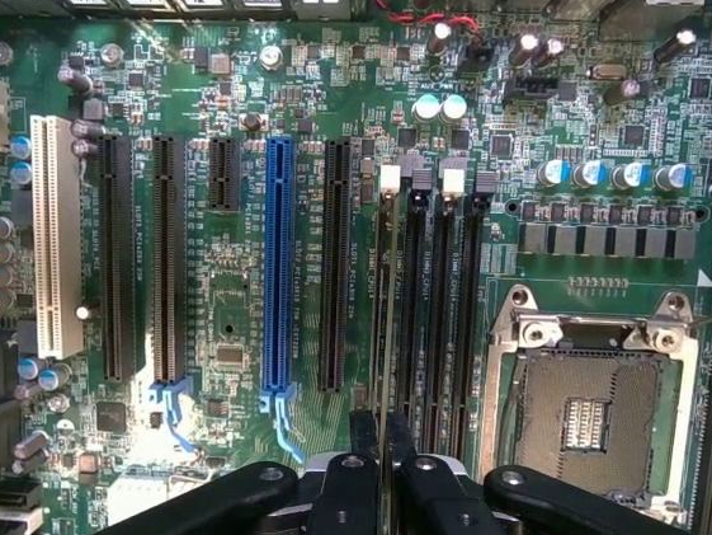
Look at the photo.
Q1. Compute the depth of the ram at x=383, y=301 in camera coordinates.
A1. about 18.2cm

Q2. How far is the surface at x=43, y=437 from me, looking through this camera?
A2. about 18.8cm

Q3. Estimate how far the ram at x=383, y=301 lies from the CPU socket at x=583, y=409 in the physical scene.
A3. about 8.5cm

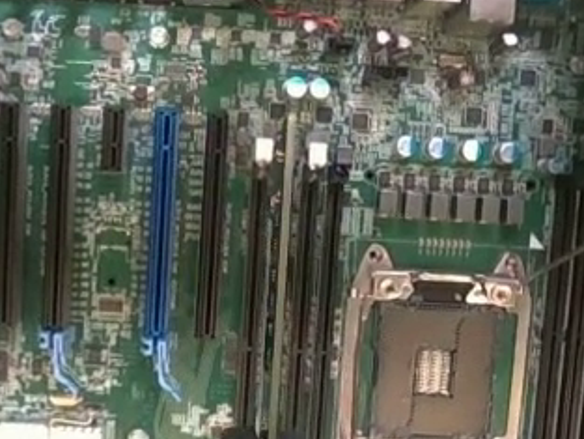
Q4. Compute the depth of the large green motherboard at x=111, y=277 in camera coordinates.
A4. about 29.1cm

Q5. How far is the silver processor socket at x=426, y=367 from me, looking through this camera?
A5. about 31.0cm

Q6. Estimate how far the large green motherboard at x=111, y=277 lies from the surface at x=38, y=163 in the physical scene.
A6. about 5.4cm

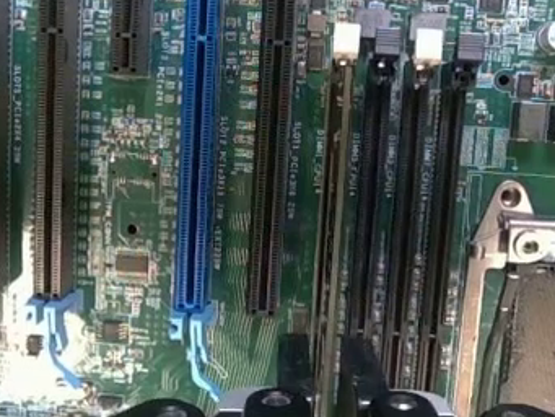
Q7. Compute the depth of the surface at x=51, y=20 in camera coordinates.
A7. about 17.0cm

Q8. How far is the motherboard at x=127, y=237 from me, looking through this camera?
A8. about 18.6cm

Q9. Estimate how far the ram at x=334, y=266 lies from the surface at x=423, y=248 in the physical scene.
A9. about 2.6cm

